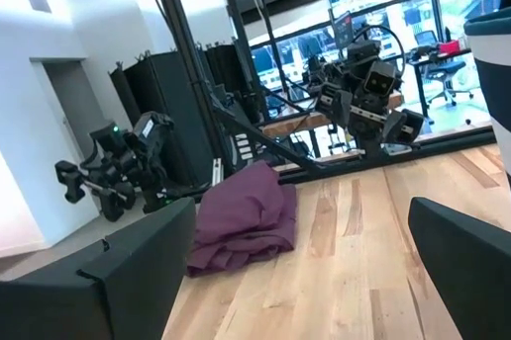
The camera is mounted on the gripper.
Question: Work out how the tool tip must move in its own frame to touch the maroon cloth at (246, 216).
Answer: 6.5 cm left, then 19.8 cm down, then 34.1 cm forward

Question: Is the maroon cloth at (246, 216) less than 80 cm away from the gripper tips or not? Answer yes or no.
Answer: yes

